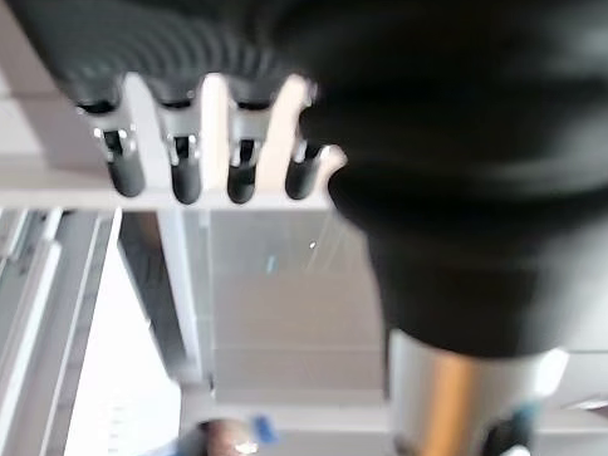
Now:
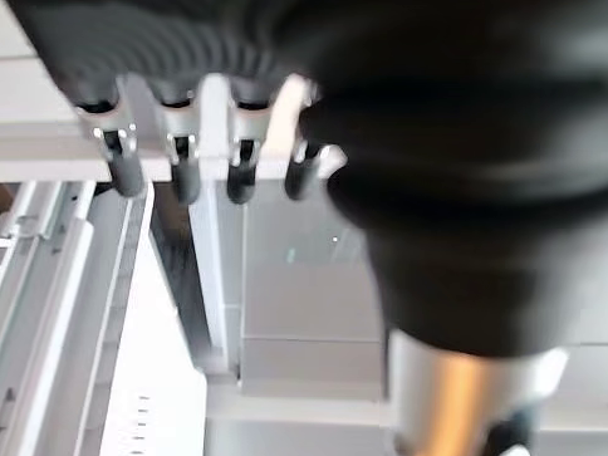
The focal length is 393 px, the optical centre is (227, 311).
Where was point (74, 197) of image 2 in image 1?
[43, 218]
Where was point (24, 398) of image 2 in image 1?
out of view
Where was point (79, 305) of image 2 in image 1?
[45, 326]
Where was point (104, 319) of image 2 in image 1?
[70, 339]
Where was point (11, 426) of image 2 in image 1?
out of view
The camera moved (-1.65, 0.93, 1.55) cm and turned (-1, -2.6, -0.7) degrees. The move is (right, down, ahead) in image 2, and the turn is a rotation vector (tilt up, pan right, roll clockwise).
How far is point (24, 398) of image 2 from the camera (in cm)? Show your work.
Match in image 1: out of view, so can't triangulate
Estimated depth: about 26.8 cm
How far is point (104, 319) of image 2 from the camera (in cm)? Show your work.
Match in image 1: (70, 339)
Lens distortion: small
With the camera's turn undone = (70, 339) rotated by (1, 2.6, 0.7) degrees = (90, 330)
Shift in x = 90 - 104 = -14 px
Pixels from centre = 90 - 227 = -137 px
Depth = (focal length * move right - pixels from centre * move ahead) / shift = (393 * (-1.65) - (-137) * 1.55) / (-14) = (-648.45 - (-212.35)) / (-14) = -436.1 / (-14) = 31.2 cm
